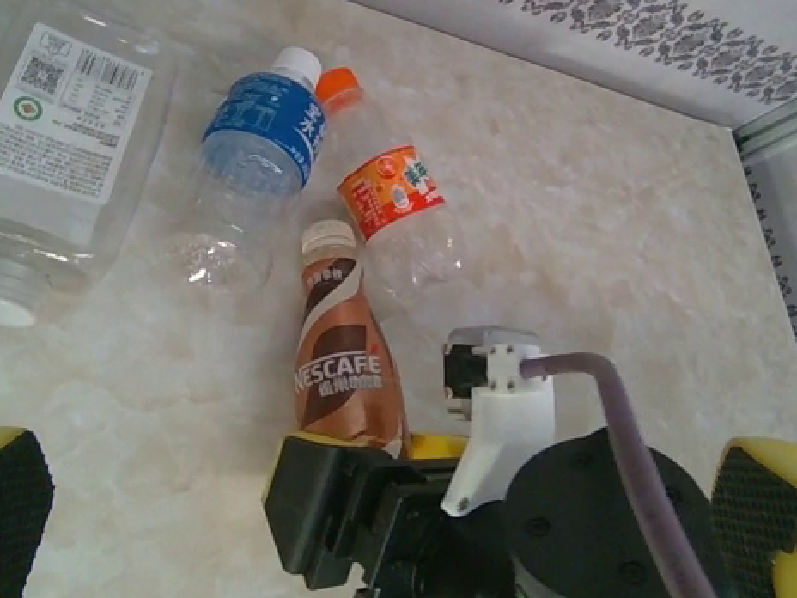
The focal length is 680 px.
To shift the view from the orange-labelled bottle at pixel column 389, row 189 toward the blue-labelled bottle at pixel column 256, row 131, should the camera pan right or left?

left

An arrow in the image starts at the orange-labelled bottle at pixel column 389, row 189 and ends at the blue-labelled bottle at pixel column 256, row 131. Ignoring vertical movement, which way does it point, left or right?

left

